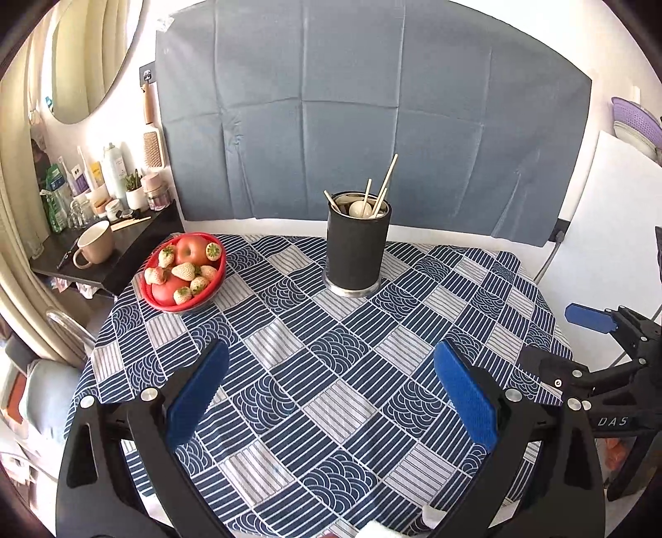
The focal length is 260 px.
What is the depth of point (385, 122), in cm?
47.5
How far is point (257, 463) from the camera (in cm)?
24.3
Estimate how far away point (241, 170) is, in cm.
56.9
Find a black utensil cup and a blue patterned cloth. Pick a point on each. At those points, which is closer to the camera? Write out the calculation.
Black utensil cup: pixel (355, 241), depth ≈ 40.2 cm
Blue patterned cloth: pixel (332, 426), depth ≈ 29.1 cm
Depths: 29.1 < 40.2
Closer to the camera: blue patterned cloth
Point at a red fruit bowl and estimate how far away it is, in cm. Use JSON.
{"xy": [145, 288], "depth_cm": 37.7}
